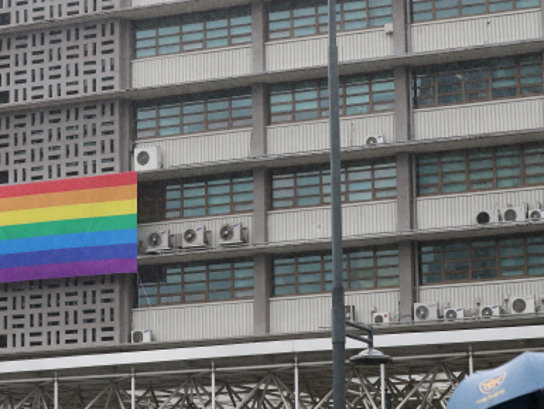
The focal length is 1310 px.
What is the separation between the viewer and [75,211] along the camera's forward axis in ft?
130

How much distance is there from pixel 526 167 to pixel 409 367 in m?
11.9

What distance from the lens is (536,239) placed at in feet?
122

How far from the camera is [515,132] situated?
3693 centimetres

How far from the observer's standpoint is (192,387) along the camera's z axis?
90.8 ft

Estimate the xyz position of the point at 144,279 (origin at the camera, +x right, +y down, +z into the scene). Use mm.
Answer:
(-3890, 2291, 40052)

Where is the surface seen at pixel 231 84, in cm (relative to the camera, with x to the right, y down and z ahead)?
(-124, -364, 3975)

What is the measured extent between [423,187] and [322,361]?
44.9 ft

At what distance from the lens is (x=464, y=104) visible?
38.1 metres

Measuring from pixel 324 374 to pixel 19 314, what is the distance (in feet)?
49.1

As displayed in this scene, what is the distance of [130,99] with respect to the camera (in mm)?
40767

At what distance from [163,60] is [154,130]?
2.20 metres

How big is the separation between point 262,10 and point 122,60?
4.62 m

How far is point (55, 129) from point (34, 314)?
19.0ft

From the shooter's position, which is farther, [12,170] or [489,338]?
[12,170]

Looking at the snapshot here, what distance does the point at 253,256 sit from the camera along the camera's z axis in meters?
39.1

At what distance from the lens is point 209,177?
132 ft

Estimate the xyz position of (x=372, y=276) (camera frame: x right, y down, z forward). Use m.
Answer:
(2.93, 2.11, 38.36)

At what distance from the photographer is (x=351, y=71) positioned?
39.3 m

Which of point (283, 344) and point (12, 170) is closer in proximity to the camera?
point (283, 344)
